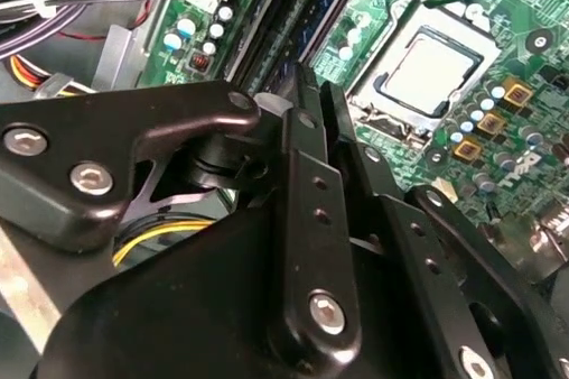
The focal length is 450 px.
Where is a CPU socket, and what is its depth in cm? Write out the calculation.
Pixel: (432, 56)
Edge pixels: (377, 48), (467, 93)
Apparent span = √((467 − 377)² + (93 − 48)²) = 101 px
Actual span ≈ 4.9 cm
Depth = focal length × actual span ÷ apparent span = 450 × 4.9 ÷ 101 = 21.8 cm
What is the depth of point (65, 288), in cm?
6.5
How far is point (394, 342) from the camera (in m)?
0.073
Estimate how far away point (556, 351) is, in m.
0.082
